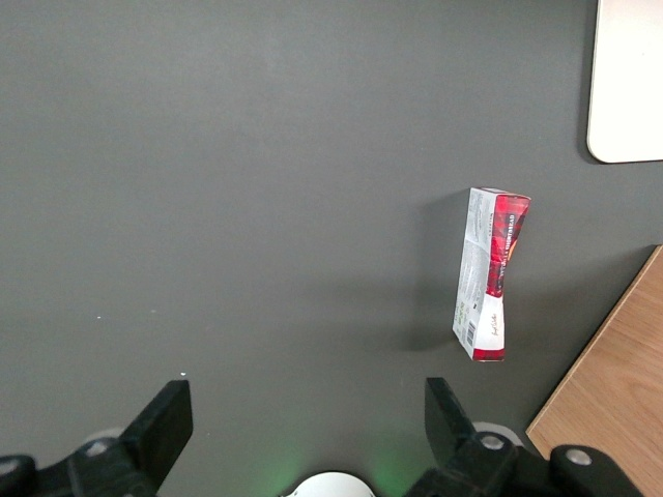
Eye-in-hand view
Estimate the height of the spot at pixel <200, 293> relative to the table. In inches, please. It's 0.0 inches up.
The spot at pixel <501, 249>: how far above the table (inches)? Its height is 4.4 inches.
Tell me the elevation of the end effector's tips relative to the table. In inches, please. The drop is 16.4 inches.
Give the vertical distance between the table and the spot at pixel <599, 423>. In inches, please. Its height is 4.1 inches.
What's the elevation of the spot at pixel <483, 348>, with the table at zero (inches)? Its height is 4.2 inches.
